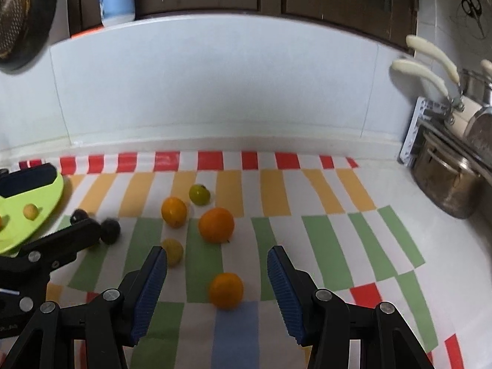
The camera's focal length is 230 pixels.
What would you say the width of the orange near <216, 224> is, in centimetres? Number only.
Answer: 3.9
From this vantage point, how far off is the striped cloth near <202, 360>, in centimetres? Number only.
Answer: 15.3
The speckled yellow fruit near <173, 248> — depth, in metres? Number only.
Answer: 0.228
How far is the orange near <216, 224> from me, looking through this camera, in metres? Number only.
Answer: 0.241
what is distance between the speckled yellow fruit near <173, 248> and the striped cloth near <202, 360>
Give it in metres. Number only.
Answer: 0.116
